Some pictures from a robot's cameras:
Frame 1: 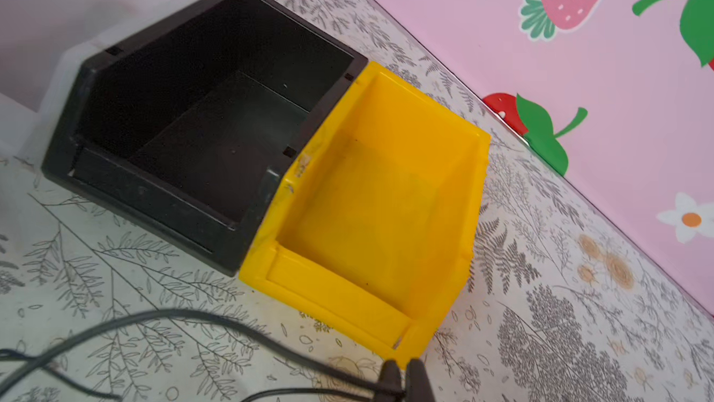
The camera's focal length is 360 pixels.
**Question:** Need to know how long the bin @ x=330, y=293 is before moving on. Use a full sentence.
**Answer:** The length of the bin @ x=330, y=293 is about 182 mm.

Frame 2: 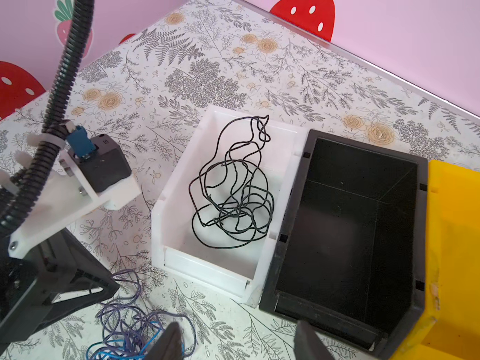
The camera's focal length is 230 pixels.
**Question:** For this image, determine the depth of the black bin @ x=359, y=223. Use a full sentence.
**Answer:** The distance between the camera and the black bin @ x=359, y=223 comes out to 288 mm.

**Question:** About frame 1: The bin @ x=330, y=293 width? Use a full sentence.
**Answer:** The bin @ x=330, y=293 is approximately 122 mm in width.

